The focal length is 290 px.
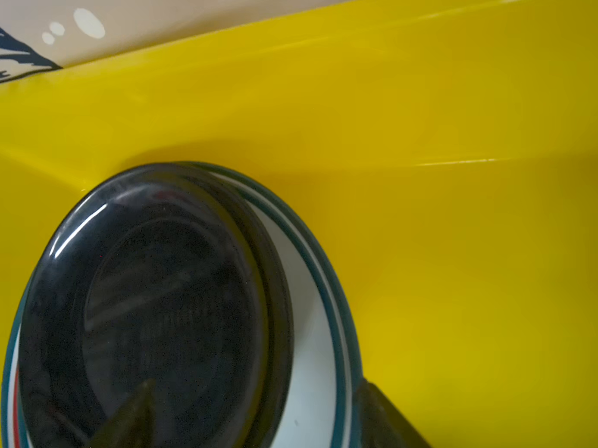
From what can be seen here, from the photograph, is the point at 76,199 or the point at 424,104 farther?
the point at 76,199

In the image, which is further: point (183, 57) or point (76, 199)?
point (76, 199)

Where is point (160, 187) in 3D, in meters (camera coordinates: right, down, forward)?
(-0.071, -0.018, 0.141)

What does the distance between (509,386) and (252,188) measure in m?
0.147

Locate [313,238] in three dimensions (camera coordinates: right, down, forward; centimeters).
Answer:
(0.6, 0.6, 13.0)

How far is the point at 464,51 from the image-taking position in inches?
4.23

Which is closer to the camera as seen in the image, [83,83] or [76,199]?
[83,83]

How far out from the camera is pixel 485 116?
0.444 ft

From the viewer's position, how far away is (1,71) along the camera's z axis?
139mm

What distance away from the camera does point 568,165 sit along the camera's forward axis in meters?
0.162

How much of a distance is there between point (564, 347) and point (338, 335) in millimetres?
109

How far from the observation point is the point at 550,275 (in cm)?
15.5

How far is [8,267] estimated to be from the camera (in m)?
0.156

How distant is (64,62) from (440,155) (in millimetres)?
211

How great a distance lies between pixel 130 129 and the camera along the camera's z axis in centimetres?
14.1

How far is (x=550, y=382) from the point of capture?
0.478 feet

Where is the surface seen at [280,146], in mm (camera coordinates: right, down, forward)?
(-11, -38, 156)

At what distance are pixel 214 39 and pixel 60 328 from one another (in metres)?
0.160

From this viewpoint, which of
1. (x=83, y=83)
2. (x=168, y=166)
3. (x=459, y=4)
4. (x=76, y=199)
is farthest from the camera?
(x=76, y=199)

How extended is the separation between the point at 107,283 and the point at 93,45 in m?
0.124

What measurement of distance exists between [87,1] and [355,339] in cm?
19.4

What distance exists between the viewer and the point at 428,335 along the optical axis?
0.156m

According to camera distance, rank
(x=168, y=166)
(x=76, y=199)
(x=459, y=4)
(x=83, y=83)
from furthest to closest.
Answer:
(x=76, y=199) → (x=168, y=166) → (x=83, y=83) → (x=459, y=4)
